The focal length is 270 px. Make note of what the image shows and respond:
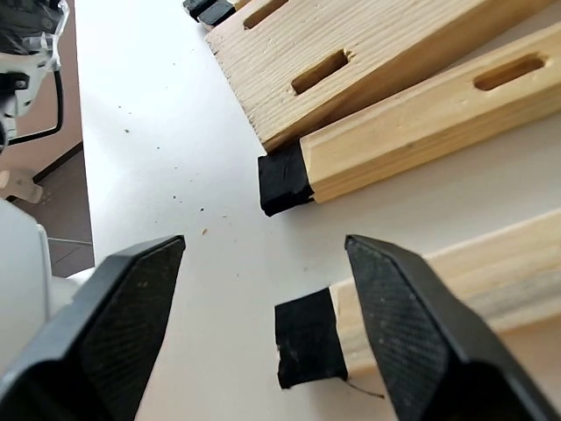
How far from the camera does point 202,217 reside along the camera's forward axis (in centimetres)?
18.2

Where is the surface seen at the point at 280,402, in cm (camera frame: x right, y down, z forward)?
(0.4, 8.2, 12.5)

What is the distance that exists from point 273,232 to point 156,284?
0.087 metres

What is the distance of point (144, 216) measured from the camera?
203 mm

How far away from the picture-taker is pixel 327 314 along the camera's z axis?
0.414 ft

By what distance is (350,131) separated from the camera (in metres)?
0.142

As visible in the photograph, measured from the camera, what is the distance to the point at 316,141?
0.484 ft

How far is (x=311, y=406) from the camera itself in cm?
11.9

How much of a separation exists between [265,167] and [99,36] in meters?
0.377

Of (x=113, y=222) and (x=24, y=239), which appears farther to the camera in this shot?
(x=113, y=222)

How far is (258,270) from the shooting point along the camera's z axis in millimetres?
153

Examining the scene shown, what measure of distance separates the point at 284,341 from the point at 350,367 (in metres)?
0.032

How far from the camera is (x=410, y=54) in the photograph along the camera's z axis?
0.467ft

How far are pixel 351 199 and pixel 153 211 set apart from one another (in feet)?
0.469

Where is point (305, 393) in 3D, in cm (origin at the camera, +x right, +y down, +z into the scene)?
(1.6, 7.7, 12.2)

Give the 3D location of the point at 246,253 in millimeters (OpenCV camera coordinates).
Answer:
(-15, 17, 159)

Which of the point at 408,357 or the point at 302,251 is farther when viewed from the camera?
the point at 302,251

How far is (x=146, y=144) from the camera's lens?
0.233 m

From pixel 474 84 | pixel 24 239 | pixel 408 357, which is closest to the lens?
pixel 408 357

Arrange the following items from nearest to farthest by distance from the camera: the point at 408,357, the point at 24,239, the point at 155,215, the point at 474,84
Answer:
the point at 408,357
the point at 474,84
the point at 24,239
the point at 155,215

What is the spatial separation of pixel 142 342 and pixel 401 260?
2.86 inches

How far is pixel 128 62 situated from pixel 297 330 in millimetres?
338
